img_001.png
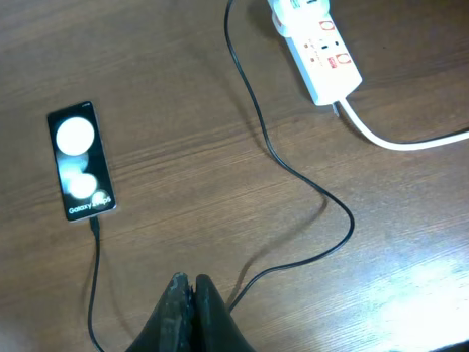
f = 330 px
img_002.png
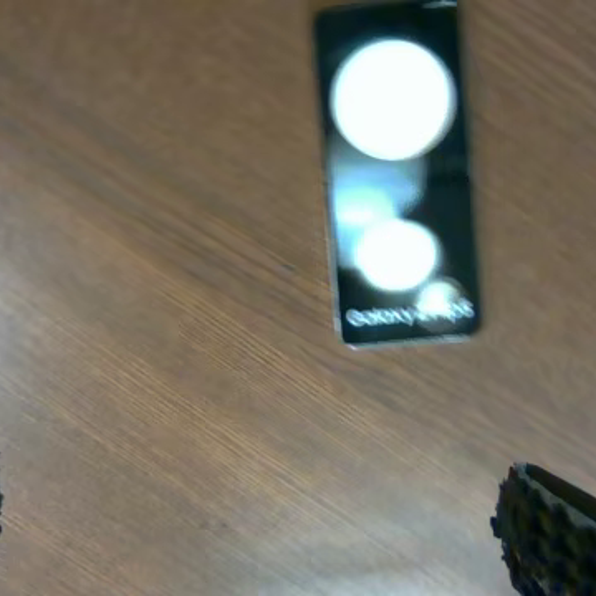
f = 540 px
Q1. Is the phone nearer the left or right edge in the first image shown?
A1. left

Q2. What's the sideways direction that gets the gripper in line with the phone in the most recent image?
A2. right

